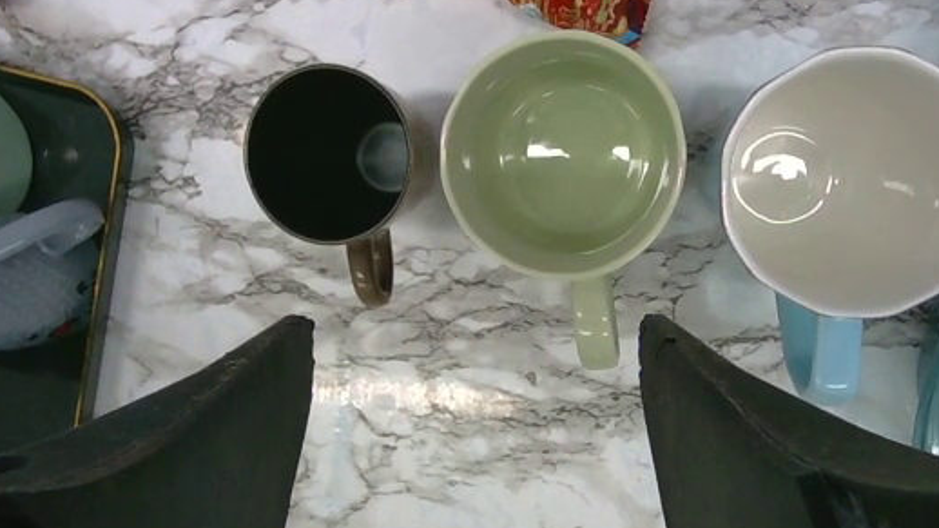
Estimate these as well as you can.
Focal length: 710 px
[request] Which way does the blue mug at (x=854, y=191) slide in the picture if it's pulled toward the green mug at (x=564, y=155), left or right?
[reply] Left
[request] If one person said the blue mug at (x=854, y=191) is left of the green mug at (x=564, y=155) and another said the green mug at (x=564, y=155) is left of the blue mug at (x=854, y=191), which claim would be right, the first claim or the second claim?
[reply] The second claim
